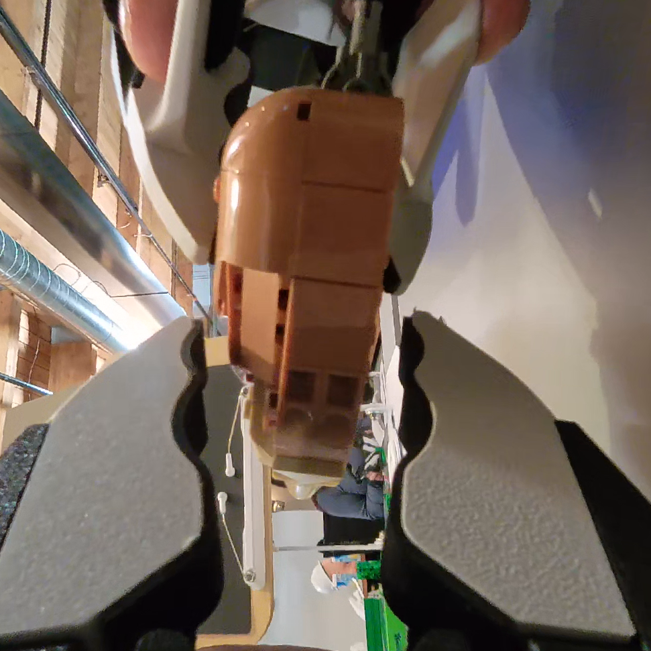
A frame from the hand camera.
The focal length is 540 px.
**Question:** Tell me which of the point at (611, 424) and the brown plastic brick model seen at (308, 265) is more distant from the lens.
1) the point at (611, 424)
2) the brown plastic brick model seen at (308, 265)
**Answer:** 1)

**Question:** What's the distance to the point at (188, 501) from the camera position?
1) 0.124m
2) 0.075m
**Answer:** 2)

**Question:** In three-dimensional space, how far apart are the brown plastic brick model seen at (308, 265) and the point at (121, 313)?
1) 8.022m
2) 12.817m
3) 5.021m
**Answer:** 3)

